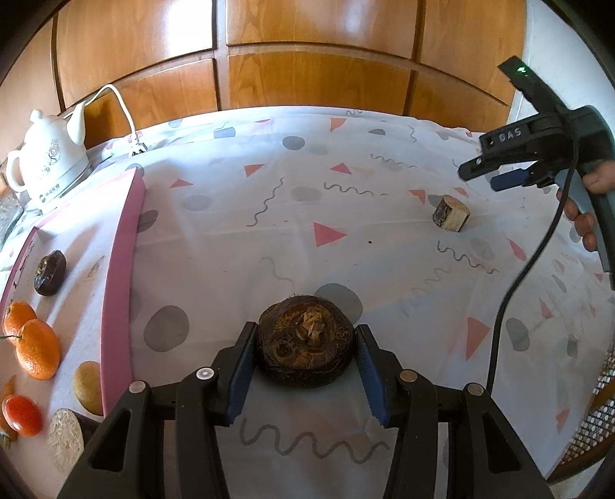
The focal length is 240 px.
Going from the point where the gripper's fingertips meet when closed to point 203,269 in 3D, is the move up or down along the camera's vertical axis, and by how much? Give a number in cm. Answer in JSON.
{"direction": "up", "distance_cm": 3.3}

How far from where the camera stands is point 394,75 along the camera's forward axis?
13.56 inches

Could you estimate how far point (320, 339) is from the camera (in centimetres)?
9.8

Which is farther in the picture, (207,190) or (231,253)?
(207,190)

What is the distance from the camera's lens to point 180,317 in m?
0.126

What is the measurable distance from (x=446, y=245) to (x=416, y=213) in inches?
1.85

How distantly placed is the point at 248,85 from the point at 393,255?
0.408 metres

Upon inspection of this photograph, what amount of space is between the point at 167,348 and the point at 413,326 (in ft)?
0.481

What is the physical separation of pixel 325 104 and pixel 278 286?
16.50 inches

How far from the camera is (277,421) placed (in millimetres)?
93

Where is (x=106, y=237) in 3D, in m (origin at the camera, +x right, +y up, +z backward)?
(-0.190, 0.029, -0.165)

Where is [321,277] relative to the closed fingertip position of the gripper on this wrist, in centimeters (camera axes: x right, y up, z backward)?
(1.1, 2.8, -2.4)

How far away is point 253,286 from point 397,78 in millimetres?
510

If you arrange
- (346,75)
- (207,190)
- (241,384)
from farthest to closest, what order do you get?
(346,75), (207,190), (241,384)

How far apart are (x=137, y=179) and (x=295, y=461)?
0.270m

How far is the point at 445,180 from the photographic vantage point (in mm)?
278

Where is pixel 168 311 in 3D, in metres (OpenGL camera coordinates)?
(-0.085, -0.028, -0.127)

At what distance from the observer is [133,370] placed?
0.096m

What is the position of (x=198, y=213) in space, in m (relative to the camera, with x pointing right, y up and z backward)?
(-0.096, 0.047, -0.192)

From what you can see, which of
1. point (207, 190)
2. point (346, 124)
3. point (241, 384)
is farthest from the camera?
point (346, 124)

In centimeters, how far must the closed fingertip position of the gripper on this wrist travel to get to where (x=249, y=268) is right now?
5.6

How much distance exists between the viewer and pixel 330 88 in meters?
0.364

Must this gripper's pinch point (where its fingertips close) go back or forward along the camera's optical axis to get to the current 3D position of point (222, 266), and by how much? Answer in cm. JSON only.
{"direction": "forward", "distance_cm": 2.4}

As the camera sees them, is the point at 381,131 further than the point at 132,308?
Yes

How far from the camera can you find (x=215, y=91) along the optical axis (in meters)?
0.328

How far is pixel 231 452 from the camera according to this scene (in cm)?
8.0

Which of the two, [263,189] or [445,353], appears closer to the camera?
[445,353]
